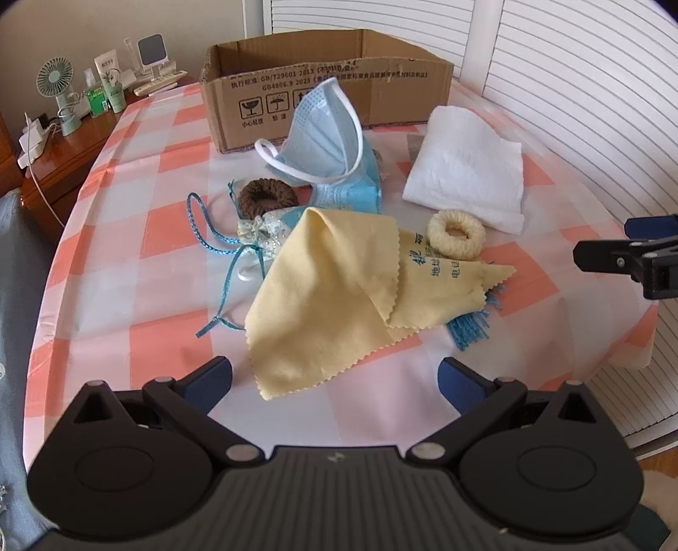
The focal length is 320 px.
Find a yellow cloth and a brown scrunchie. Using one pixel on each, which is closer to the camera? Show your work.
Yellow cloth: pixel (335, 293), depth ≈ 16.9 cm
Brown scrunchie: pixel (268, 196), depth ≈ 22.3 cm
Comparison: 16.9 < 22.3
Answer: yellow cloth
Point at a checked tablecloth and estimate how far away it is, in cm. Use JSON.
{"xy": [140, 237], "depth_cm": 21.3}
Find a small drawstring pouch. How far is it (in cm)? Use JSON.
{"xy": [263, 233], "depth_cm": 18.5}
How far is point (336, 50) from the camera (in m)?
0.412
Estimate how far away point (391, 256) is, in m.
0.171
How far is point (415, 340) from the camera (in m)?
0.164
